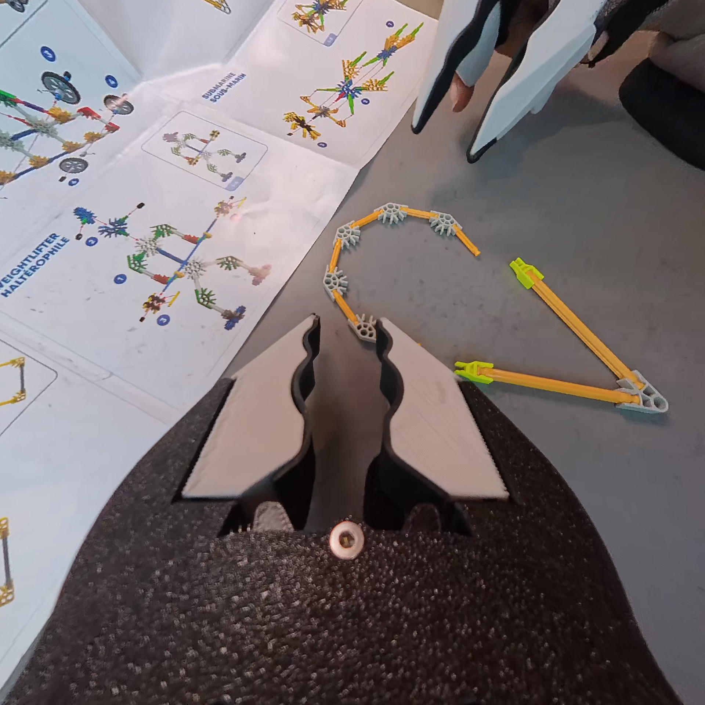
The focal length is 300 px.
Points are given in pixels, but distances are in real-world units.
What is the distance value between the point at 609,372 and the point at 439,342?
97 mm

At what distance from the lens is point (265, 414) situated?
8.3cm

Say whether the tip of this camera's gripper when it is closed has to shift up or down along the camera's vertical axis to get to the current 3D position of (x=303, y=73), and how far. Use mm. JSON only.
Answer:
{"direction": "up", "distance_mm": 210}

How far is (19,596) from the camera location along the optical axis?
11.8 centimetres

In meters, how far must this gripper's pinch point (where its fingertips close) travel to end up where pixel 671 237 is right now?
0.23

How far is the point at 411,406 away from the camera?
86 millimetres

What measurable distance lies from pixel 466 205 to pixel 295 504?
0.689ft

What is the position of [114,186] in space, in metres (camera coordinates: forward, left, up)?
(0.189, 0.153, 0.106)

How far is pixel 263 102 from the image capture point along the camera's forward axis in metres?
0.22

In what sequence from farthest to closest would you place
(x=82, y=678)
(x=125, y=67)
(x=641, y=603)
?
(x=125, y=67) > (x=641, y=603) > (x=82, y=678)

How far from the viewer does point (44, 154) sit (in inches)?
7.61

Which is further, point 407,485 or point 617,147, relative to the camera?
point 617,147

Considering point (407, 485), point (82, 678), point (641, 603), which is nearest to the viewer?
point (82, 678)

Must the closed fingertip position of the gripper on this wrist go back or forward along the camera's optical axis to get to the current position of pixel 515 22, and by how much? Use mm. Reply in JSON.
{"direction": "forward", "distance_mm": 35}

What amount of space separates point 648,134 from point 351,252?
0.874ft

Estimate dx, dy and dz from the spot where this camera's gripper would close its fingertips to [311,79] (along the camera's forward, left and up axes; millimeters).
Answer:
(84, 33, 204)

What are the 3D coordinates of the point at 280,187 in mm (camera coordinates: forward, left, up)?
(198, 48, 110)

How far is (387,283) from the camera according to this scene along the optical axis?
179 mm

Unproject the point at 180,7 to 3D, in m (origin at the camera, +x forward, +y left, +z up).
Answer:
(0.219, 0.127, 0.255)

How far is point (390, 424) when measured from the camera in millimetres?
80

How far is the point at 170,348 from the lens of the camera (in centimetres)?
15.7

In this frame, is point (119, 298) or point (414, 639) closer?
point (414, 639)

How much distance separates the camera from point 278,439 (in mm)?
76

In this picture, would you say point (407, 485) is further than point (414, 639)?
Yes

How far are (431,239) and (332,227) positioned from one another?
64 millimetres
